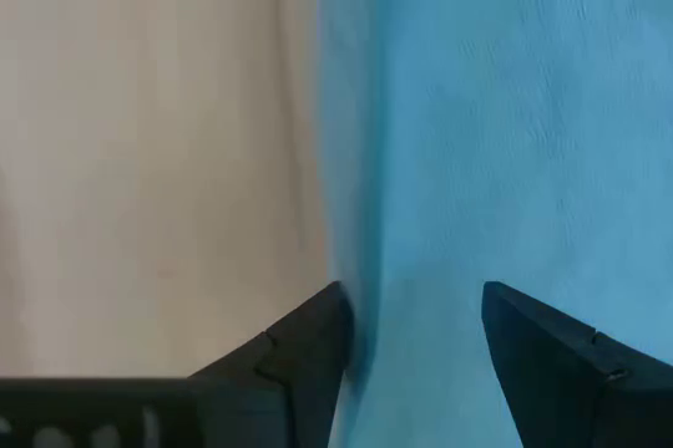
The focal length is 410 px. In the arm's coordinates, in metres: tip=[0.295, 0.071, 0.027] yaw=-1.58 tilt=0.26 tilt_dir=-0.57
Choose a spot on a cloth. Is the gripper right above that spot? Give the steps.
Cloth: at (548, 128)
Spot straight below the gripper: (392, 263)
Offset right in the image ≈ 0.060 m
Offset up in the image ≈ 0.049 m
Image right, in the arm's axes = (cos(yaw), sin(yaw)) = (cos(-1.58), sin(-1.58)) = (-0.009, -1.000)
Image up, in the arm's axes = (-sin(yaw), cos(yaw)) = (1.000, -0.009)
Move = offset right × image right + offset up × image up = 0.060 × (-0.009, -1.000) + 0.049 × (1.000, -0.009) = (0.048, -0.060) m
Target = tip + move = (0.295, 0.071) + (0.048, -0.060) = (0.343, 0.011) m
Distance to move = √(0.048² + (-0.060)²) = 0.077 m
Lined up (within 0.02 m)? 0.077 ≥ 0.02, so no
